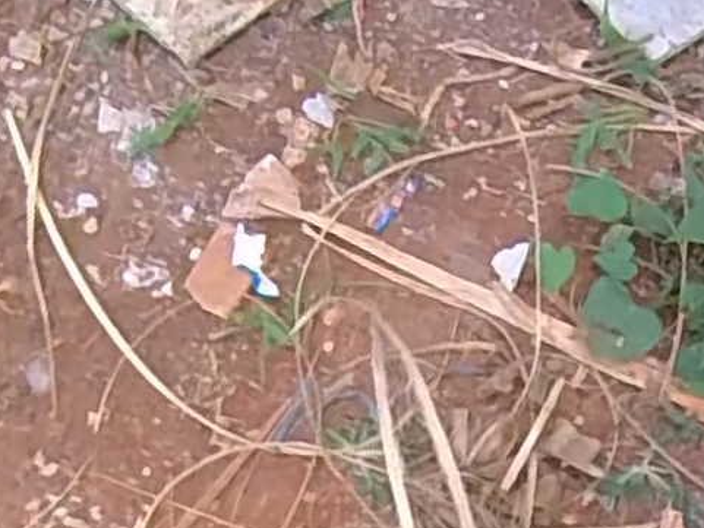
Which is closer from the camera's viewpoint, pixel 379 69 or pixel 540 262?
pixel 540 262

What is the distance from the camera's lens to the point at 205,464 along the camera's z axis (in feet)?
2.010

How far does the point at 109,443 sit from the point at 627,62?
17.23 inches

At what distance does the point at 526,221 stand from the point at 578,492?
0.617 ft

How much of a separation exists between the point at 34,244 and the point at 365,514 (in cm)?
28.1

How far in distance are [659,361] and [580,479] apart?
94 millimetres

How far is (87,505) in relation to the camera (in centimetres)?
61.4

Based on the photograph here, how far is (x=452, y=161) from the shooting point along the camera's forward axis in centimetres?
68.6

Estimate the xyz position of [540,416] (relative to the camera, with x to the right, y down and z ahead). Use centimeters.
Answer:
(11.6, 9.4, 59.0)

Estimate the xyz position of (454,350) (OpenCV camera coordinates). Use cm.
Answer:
(6.7, 5.7, 63.3)

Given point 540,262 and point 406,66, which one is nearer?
point 540,262

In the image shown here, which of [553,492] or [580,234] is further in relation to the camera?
[580,234]

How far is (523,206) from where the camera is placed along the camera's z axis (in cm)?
66.9

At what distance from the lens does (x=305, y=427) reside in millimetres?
623

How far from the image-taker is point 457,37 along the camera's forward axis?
729mm

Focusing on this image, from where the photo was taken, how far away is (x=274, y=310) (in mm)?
644

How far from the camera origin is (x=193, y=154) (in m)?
0.689

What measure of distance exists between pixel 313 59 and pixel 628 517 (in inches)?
15.16

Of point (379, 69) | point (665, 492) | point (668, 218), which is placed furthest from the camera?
point (379, 69)

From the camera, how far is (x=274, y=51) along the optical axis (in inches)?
28.10

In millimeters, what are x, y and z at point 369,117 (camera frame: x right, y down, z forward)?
(13, -104, 693)

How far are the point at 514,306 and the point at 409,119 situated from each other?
0.159 m

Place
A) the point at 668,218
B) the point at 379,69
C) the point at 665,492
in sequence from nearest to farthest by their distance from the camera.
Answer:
the point at 665,492 → the point at 668,218 → the point at 379,69
